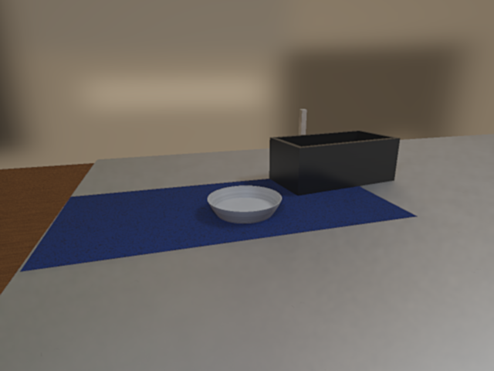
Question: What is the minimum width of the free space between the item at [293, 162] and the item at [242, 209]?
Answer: Approx. 58 millimeters.

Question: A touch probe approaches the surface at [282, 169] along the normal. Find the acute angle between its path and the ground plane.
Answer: Approx. 0°.

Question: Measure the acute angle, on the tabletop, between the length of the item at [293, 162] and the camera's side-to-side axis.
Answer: Approx. 22°.

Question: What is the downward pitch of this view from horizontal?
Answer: Approx. 18°.

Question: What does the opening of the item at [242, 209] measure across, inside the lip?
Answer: Approx. 109 millimeters.

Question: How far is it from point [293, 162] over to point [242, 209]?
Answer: Approx. 136 millimeters.

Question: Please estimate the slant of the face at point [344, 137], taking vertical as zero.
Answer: Approx. 0°.

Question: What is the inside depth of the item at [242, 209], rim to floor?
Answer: Approx. 18 millimeters.

